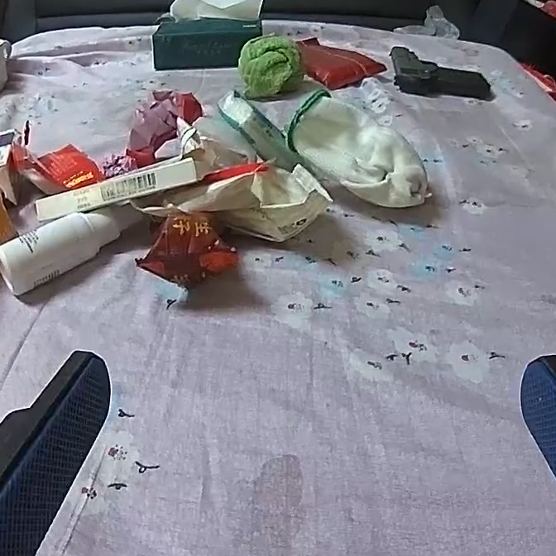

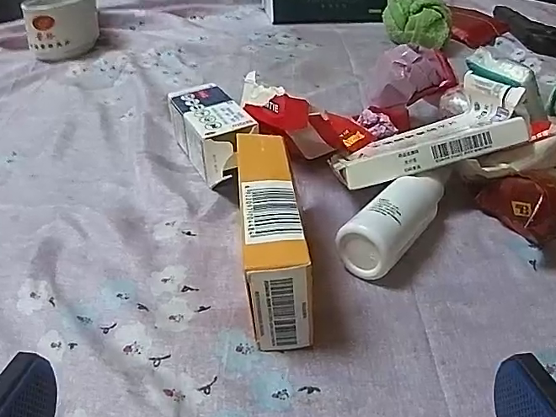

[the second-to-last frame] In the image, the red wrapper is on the left.
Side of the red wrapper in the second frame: right.
